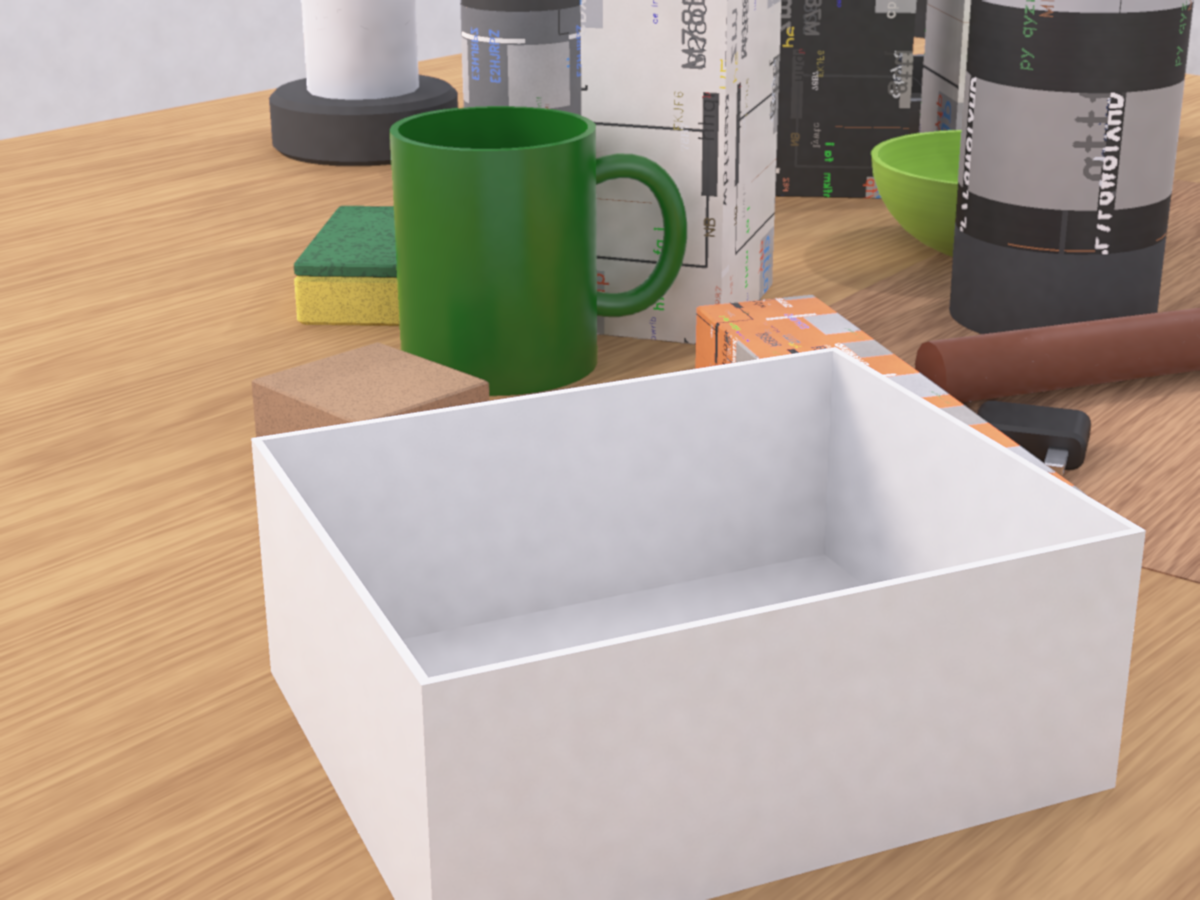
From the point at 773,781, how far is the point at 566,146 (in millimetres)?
338

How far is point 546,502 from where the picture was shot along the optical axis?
52.4 centimetres

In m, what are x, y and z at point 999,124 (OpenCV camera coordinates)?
(0.161, -0.131, 0.738)

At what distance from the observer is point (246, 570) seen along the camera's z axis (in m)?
0.569

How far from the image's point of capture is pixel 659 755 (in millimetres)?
392

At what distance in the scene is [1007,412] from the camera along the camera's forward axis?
0.649m

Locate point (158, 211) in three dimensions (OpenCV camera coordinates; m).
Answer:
(-0.234, -0.126, 0.969)

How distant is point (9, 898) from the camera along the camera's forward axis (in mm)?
414

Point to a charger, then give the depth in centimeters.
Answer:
(1043, 431), 63.4 centimeters

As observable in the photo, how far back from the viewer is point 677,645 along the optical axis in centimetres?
38.4

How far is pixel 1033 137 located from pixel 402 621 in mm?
356

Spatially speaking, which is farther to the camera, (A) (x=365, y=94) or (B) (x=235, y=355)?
(A) (x=365, y=94)

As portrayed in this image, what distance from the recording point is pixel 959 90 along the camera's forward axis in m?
0.972

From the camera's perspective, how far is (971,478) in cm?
48.7

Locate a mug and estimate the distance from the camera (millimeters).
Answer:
[513, 242], 687 millimeters

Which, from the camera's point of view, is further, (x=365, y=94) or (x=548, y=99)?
(x=365, y=94)

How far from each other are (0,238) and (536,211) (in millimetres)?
365

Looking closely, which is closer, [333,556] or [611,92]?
[333,556]

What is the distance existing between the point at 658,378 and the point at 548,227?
18.2 centimetres
